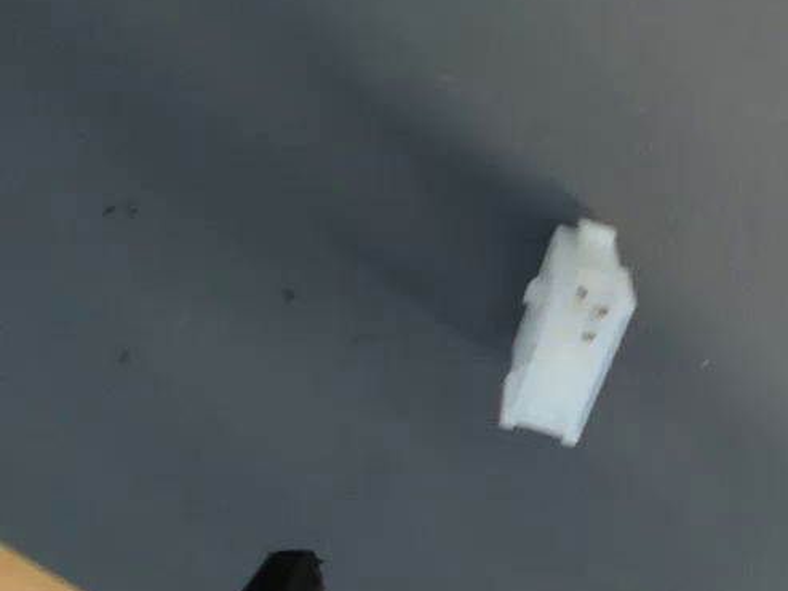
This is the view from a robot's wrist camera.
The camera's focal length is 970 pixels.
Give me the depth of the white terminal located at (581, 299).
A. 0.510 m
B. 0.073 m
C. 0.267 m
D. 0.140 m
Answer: D
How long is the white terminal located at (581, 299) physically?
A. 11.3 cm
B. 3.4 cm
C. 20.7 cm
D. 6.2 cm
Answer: B
